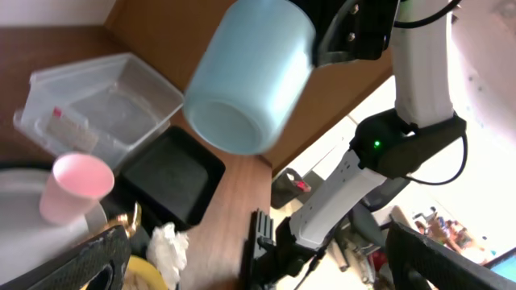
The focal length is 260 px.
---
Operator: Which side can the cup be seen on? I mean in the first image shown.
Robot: left
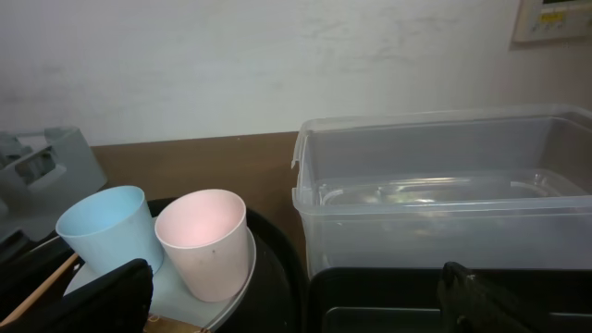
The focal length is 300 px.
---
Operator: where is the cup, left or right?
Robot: left
